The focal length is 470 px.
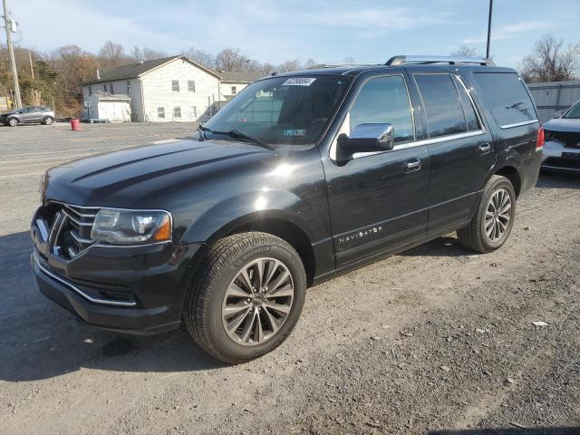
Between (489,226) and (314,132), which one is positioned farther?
(489,226)

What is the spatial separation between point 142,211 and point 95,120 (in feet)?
178

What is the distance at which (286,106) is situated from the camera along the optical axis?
3967 mm

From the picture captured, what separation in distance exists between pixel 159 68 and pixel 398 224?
57.0 m

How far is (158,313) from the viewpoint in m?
2.75

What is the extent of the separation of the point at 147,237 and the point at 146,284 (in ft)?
0.87

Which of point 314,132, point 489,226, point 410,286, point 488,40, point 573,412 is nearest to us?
point 573,412

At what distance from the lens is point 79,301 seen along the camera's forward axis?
2783mm

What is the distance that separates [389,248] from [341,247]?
0.65 metres

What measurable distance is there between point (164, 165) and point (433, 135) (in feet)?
7.88

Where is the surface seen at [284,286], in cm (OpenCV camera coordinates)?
(-4, 48, 324)

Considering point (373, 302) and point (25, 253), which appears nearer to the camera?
point (373, 302)

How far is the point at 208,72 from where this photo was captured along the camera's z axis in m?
59.9

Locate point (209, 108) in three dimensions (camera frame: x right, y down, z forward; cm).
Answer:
(-1034, -1408, 6059)

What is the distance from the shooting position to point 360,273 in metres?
4.70

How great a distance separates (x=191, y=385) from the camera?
9.56ft

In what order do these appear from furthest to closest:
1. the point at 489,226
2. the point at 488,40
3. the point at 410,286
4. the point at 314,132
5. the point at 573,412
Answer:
the point at 488,40 → the point at 489,226 → the point at 410,286 → the point at 314,132 → the point at 573,412

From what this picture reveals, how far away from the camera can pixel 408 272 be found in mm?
4711

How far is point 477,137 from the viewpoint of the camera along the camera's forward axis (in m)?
4.66

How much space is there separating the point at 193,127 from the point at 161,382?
119 feet

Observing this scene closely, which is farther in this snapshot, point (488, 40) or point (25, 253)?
point (488, 40)

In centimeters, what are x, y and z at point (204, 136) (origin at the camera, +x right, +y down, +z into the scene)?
(-75, -71, 412)

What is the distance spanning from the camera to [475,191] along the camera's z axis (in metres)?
4.76
